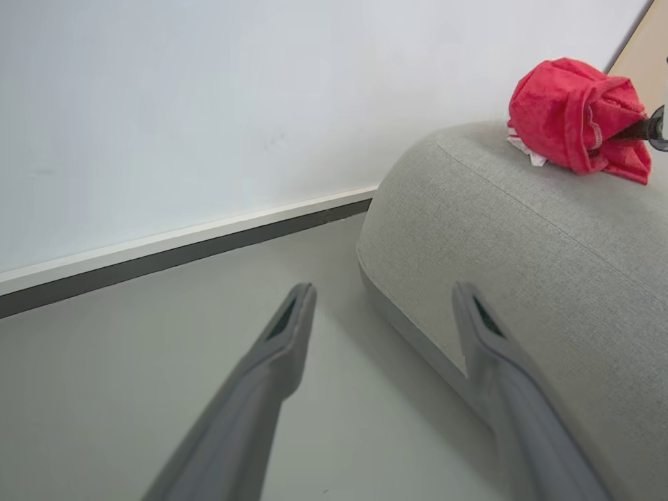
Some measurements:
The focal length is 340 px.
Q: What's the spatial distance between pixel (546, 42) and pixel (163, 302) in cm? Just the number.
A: 112.5
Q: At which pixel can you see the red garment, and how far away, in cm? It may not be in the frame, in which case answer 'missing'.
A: (570, 114), 32.1 centimetres
